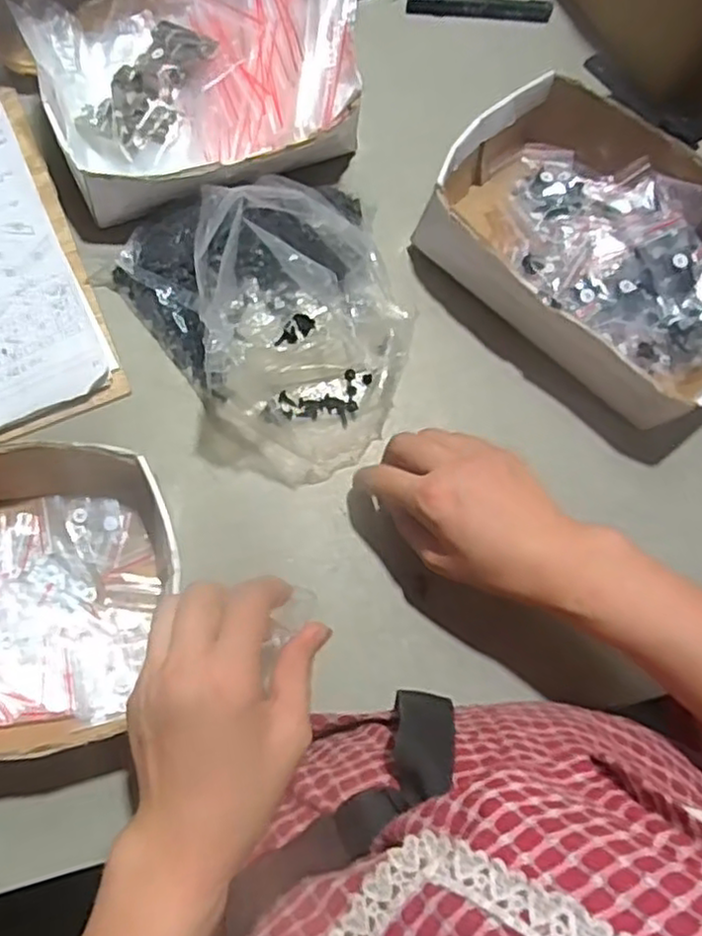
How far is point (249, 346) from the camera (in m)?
0.41
